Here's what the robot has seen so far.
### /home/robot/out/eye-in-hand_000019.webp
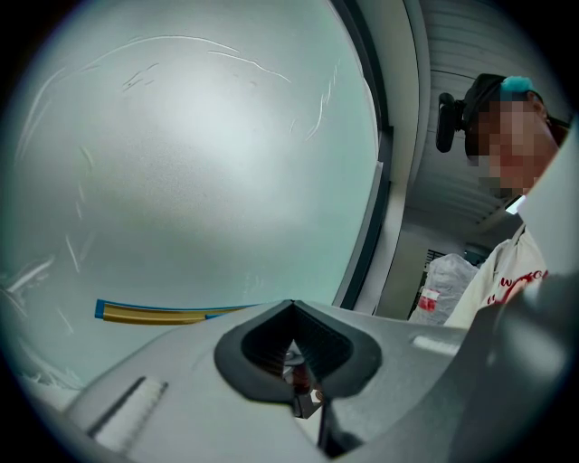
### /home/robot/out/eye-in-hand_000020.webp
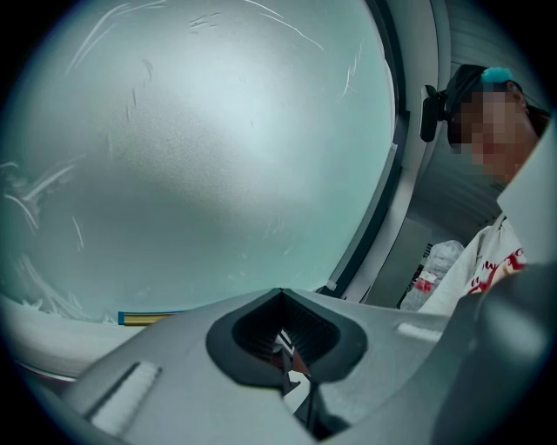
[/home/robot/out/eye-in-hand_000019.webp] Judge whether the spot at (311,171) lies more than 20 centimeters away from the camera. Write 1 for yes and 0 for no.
1
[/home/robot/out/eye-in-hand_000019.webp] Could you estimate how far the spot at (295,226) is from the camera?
Roughly 27.6 centimeters.
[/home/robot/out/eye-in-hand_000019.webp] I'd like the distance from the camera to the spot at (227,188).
Roughly 14.7 centimeters.
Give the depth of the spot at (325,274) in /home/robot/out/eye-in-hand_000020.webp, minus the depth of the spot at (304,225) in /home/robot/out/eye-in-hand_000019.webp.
41.3 centimeters.
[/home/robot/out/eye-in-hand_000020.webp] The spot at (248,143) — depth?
Roughly 13.8 centimeters.
